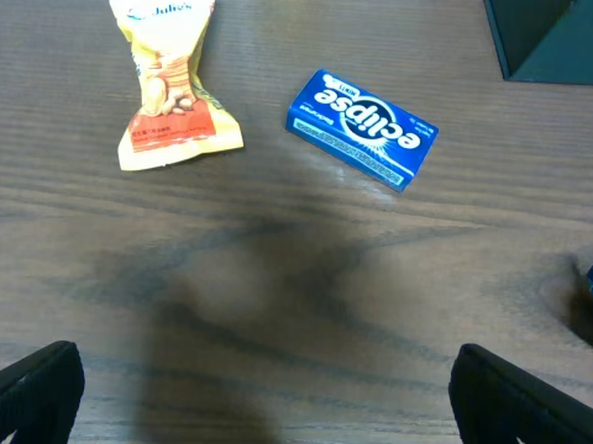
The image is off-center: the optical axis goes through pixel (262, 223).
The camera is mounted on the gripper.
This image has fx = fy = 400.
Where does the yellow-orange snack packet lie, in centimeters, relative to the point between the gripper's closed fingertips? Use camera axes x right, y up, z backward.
[-4.2, 8.5, -11.5]

